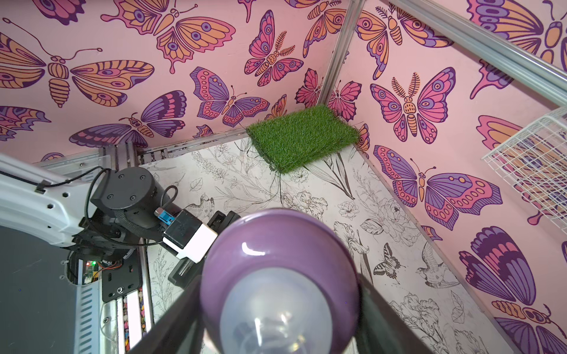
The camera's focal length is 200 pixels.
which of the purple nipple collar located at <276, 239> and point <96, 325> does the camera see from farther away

Point <96, 325>

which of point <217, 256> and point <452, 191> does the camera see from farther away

Point <452, 191>

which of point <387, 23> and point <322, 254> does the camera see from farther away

Point <387, 23>

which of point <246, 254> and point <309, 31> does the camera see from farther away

Point <309, 31>

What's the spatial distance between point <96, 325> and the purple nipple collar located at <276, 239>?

21.6 inches

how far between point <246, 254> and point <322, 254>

1.1 inches

